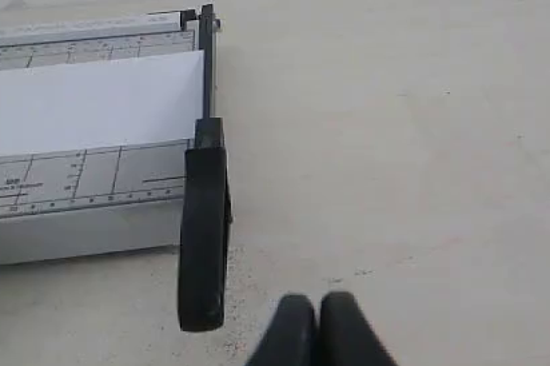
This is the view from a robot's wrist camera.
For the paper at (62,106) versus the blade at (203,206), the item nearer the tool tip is the blade.
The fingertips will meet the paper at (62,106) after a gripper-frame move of 16.1cm to the left, 4.0cm down and 31.0cm forward.
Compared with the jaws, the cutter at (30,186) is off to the left.
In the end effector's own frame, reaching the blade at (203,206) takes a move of 4.9cm to the left, 4.7cm down and 16.7cm forward.
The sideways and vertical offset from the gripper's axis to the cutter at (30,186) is 15.3cm to the left and 6.3cm down.
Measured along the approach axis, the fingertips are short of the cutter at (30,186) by 23.1cm.
